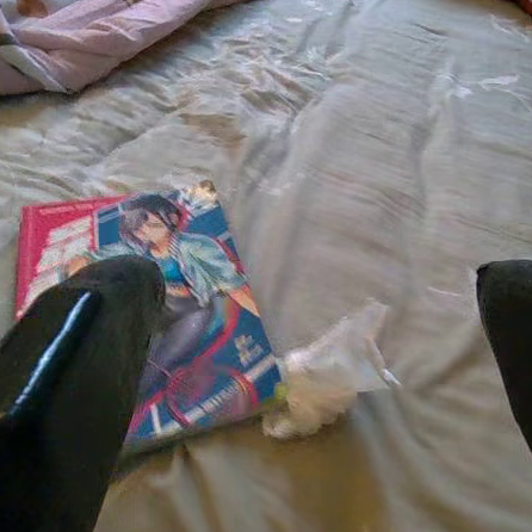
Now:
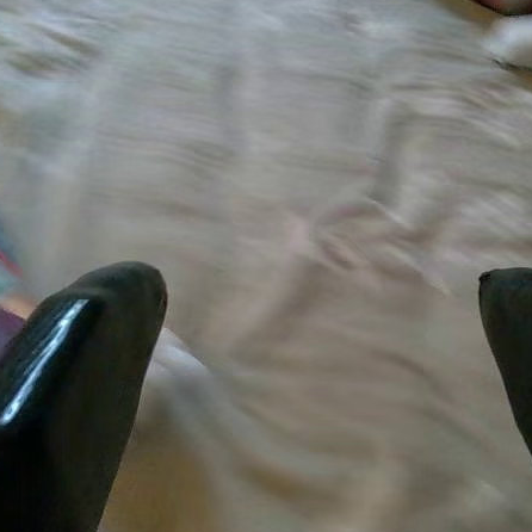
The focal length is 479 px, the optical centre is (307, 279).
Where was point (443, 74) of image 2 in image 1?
out of view
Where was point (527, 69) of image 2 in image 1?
out of view
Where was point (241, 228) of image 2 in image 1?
[428, 277]
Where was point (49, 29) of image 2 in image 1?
[278, 74]
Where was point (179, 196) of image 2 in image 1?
[376, 236]
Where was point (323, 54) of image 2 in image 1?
[513, 131]
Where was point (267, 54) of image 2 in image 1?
[461, 123]
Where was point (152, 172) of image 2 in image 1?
[354, 210]
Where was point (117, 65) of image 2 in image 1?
[330, 112]
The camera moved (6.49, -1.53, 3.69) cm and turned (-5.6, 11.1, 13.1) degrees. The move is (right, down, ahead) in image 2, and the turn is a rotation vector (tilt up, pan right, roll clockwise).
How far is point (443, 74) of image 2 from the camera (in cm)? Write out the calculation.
Same point in image 1: out of view, so can't triangulate
Estimated depth ≈ 55.0 cm
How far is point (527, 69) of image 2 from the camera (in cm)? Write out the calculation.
Same point in image 1: out of view, so can't triangulate
Estimated depth ≈ 56.9 cm
